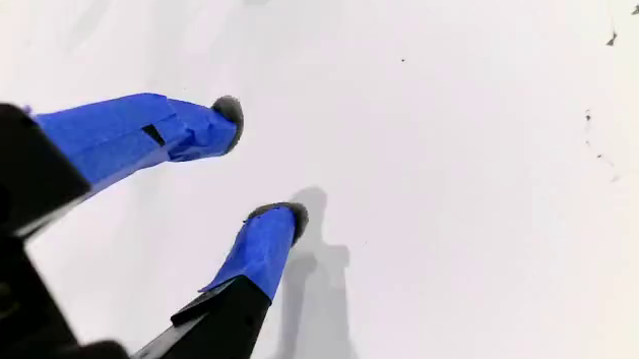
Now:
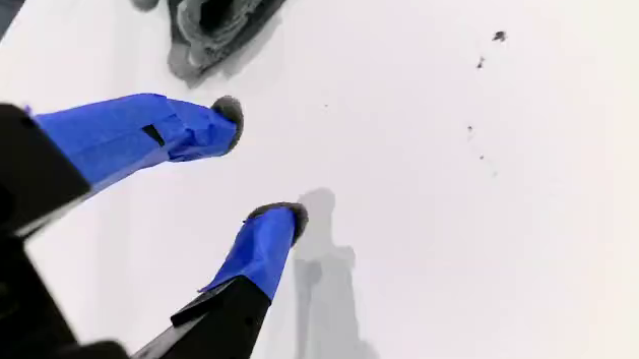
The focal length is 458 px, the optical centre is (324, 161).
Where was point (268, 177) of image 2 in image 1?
[330, 130]
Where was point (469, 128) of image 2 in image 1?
[590, 117]
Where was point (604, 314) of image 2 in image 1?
out of view
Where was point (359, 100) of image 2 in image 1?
[451, 59]
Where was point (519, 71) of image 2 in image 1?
out of view
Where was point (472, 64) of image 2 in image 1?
[606, 39]
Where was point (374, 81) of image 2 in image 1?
[473, 40]
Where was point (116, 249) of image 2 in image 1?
[155, 175]
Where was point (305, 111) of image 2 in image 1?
[382, 62]
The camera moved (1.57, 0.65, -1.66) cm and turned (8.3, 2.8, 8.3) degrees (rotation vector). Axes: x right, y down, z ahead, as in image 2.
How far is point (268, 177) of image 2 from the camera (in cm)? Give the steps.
Same point in image 1: (330, 130)
Lens distortion: small
Without the rotation = (330, 130) rotated by (-8.3, -2.8, -8.3) degrees = (308, 197)
Parallax in x = 308 - 268 = 40 px
Pixels from centre = 308 - 324 = -16 px
Depth = (focal length * move right - pixels from centre * move ahead) / parallax = (458 * 1.57 - (-16) * (-1.66)) / 40 = (719.06 - 26.56) / 40 = 692.5 / 40 = 17.3 cm
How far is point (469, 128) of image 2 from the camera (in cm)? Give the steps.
Same point in image 1: (590, 117)
Lens distortion: small
Without the rotation = (590, 117) rotated by (-8.3, -2.8, -8.3) degrees = (555, 149)
Parallax in x = 555 - 469 = 86 px
Pixels from centre = 555 - 324 = 231 px
Depth = (focal length * move right - pixels from centre * move ahead) / parallax = (458 * 1.57 - 231 * (-1.66)) / 86 = (719.06 - (-383.46)) / 86 = 1102.52 / 86 = 12.8 cm
